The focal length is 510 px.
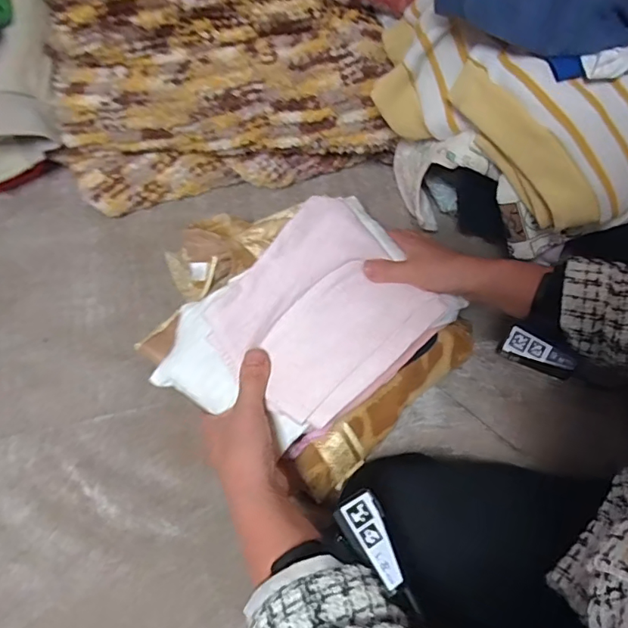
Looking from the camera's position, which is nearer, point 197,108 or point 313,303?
point 313,303

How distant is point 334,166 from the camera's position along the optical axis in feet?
2.052

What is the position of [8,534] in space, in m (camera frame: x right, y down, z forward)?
(-0.276, 0.203, 0.527)

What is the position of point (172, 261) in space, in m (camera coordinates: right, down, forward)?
(-0.145, -0.057, 0.567)

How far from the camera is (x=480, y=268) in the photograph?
0.464 meters

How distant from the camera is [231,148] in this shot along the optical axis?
58.2 cm

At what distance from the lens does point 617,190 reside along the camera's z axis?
397 mm

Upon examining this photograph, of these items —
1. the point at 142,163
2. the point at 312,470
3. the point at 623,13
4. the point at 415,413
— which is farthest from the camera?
the point at 142,163

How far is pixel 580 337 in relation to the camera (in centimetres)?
41.8

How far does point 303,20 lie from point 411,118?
0.543ft

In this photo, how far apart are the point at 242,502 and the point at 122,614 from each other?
8.08 inches

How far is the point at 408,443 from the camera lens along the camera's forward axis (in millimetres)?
501

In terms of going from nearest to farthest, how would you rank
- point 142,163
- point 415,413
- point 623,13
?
point 623,13, point 415,413, point 142,163

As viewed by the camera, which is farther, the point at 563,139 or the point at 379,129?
the point at 379,129

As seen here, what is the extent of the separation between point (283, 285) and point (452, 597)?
0.306 meters

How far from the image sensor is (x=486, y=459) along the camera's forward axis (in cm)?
48.9

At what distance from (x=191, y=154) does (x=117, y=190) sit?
0.308ft

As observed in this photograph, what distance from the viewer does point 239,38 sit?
0.544 meters

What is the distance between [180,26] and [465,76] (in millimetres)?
306

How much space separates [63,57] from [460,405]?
1.845 feet

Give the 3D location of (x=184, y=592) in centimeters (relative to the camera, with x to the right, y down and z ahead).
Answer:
(-11.1, 24.9, 48.9)

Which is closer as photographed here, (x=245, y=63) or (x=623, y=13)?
(x=623, y=13)

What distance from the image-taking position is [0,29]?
562 mm
